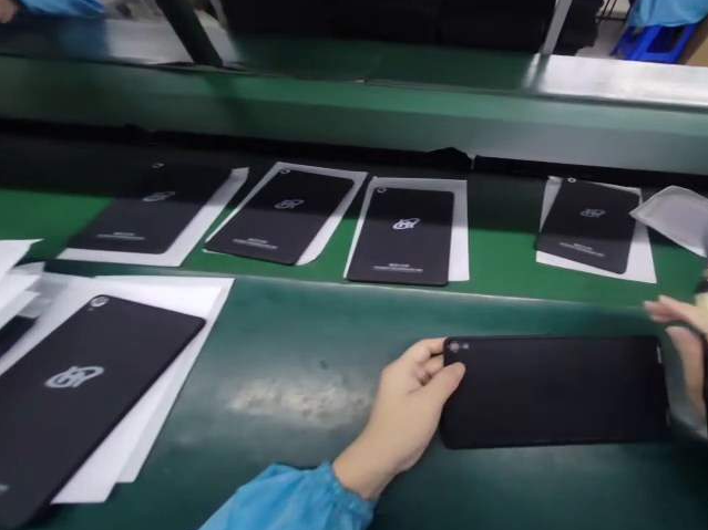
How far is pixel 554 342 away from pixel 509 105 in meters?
0.593

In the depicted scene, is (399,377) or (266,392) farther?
(266,392)

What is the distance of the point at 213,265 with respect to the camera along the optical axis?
1.646 ft

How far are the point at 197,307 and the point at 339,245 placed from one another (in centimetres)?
18.0

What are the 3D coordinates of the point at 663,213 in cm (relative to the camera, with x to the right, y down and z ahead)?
(47.3, -10.0, 43.8)

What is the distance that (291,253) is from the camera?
49.5cm

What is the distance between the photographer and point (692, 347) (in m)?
0.239

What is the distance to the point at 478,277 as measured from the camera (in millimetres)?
429

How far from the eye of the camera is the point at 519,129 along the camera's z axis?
1.783 ft

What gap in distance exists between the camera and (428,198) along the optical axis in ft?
1.689

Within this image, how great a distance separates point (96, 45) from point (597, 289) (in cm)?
150.7

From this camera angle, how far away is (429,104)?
0.610 m

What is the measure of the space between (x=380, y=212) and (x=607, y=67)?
2.131m

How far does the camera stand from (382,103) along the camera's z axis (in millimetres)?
625

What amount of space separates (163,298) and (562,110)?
2.474 feet

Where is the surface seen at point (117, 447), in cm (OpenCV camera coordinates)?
(-19.3, 20.3, 39.8)

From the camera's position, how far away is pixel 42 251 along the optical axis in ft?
1.829

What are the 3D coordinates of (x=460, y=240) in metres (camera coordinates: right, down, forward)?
(0.146, -0.044, 0.467)

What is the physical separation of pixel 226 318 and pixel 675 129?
2.713 feet
